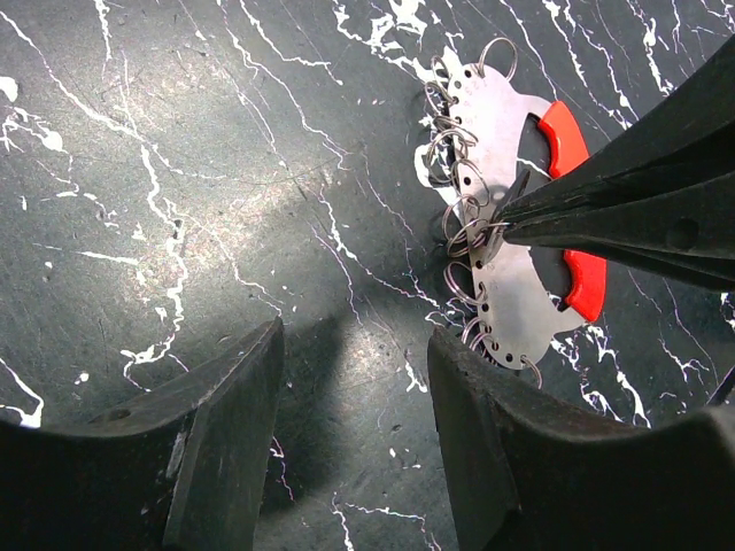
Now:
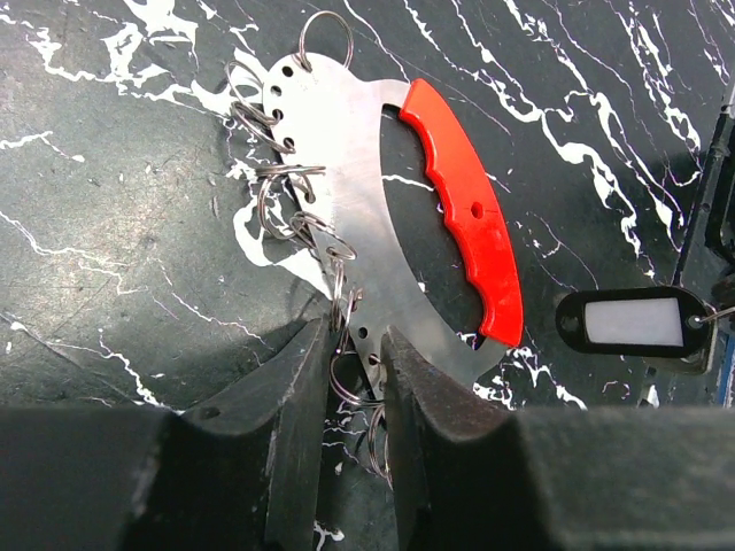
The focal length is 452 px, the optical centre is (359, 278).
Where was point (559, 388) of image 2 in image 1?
[620, 374]
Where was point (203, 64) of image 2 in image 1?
[424, 50]
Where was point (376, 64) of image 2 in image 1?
[537, 83]
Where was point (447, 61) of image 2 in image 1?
[590, 96]
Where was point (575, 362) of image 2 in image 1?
[640, 361]
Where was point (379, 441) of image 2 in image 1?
[469, 341]
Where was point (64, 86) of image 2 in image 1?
[344, 40]
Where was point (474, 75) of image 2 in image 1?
[610, 112]
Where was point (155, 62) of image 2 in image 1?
[396, 40]
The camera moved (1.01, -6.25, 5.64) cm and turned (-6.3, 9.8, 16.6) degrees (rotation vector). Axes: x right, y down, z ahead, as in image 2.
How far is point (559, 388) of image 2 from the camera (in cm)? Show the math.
In image 1: (620, 374)
Lens distortion: small
With the camera's turn undone = (620, 374) rotated by (6.3, -9.8, -16.6) degrees = (532, 257)
Shift in y = 257 - 388 = -131 px
Pixels from centre = 257 - 278 = -21 px
Depth = (focal length * move down - pixels from centre * move ahead) / shift = (452 * (-6.25) - (-21) * 5.64) / (-131) = (-2825 - (-118.44)) / (-131) = -2706.56 / (-131) = 20.7 cm
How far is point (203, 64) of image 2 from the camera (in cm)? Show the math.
In image 1: (424, 50)
Lens distortion: small
With the camera's turn undone = (424, 50) rotated by (6.3, -9.8, -16.6) degrees = (269, -15)
Shift in y = -15 - 64 = -79 px
Pixels from centre = -15 - 278 = -293 px
Depth = (focal length * move down - pixels from centre * move ahead) / shift = (452 * (-6.25) - (-293) * 5.64) / (-79) = (-2825 - (-1652.52)) / (-79) = -1172.48 / (-79) = 14.8 cm
